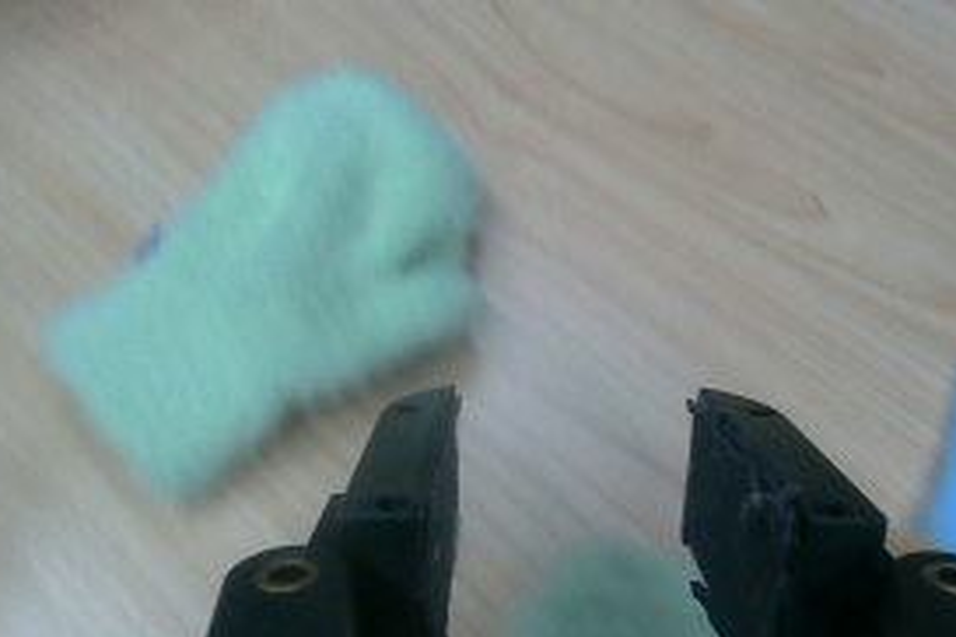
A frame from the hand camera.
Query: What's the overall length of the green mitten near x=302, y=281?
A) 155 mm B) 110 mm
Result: B)
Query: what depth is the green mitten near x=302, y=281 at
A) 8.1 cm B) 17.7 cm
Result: B)
